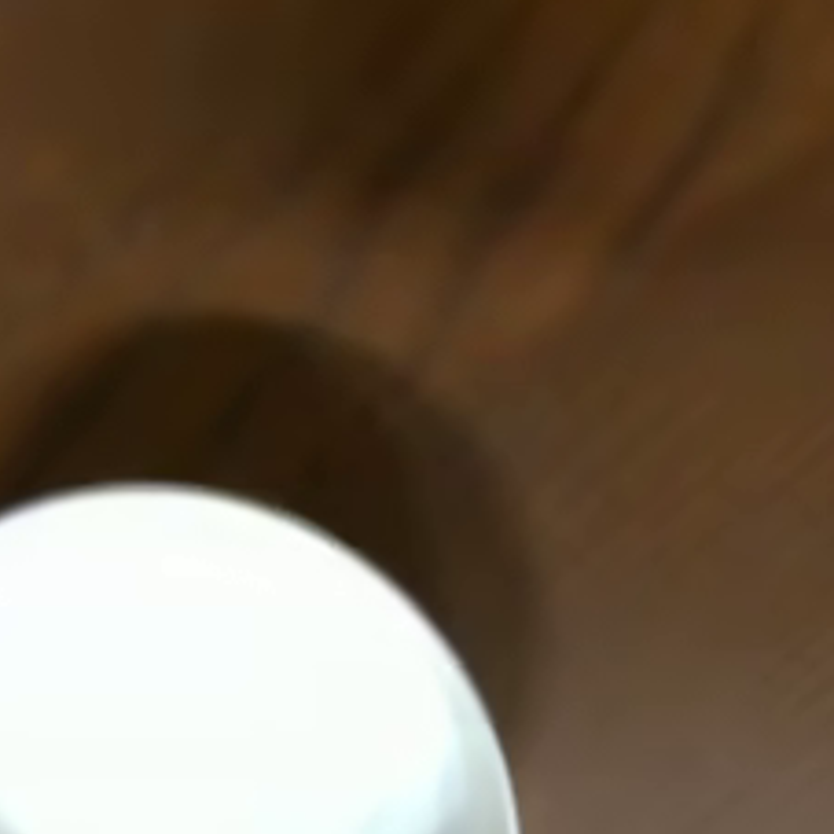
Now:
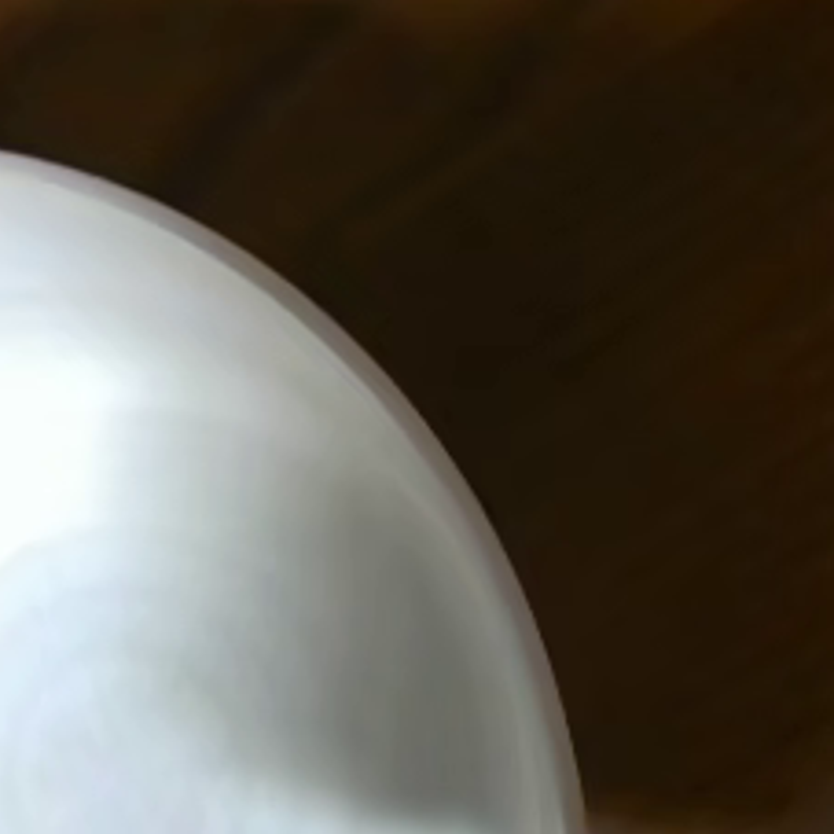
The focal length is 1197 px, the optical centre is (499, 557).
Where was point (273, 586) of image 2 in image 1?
[311, 668]
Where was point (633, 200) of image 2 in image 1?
[495, 432]
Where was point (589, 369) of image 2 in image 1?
[481, 529]
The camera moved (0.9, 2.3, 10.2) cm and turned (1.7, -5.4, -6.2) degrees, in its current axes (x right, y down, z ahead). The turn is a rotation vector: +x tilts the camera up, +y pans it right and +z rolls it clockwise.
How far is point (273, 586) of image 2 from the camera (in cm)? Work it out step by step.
Match in image 1: (311, 668)
Lens distortion: small
Corrected for the turn = (311, 668) rotated by (-1.7, 5.4, 6.2) degrees = (412, 688)
Shift in x = 412 - 273 = 139 px
Pixels from centre = 412 - 499 = -87 px
Depth = (focal length * move right - pixels from centre * move ahead) / shift = (1197 * 0.9 - (-87) * 10.2) / 139 = (1077.3 - (-887.4)) / 139 = 1964.7 / 139 = 14.1 cm
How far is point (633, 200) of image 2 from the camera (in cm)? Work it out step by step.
Match in image 1: (495, 432)
Lens distortion: small
Corrected for the turn = (495, 432) rotated by (-1.7, 5.4, 6.2) degrees = (619, 474)
Shift in y = 474 - 200 = 274 px
Pixels from centre = 474 - 557 = -83 px
Depth = (focal length * move down - pixels from centre * move ahead) / shift = (1197 * 2.3 - (-83) * 10.2) / 274 = (2753.1 - (-846.6)) / 274 = 3599.7 / 274 = 13.1 cm
